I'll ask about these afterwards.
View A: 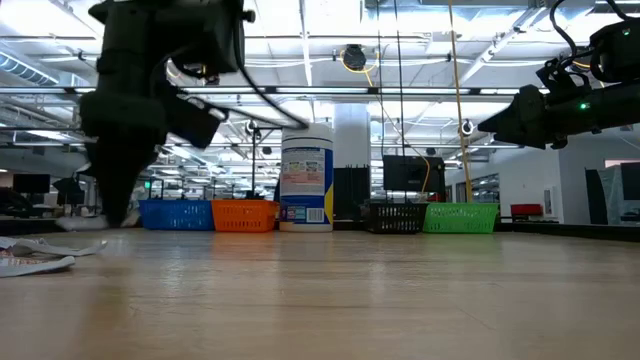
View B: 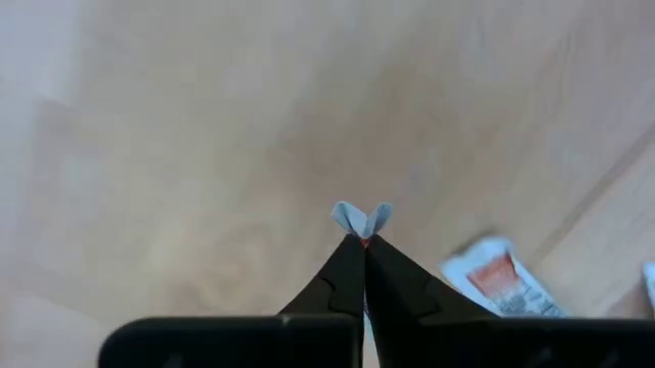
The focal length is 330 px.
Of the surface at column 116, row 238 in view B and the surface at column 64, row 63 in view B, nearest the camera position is the surface at column 64, row 63 in view B.
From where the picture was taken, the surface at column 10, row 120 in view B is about 122 mm away.
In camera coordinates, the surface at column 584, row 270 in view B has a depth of 133 mm.
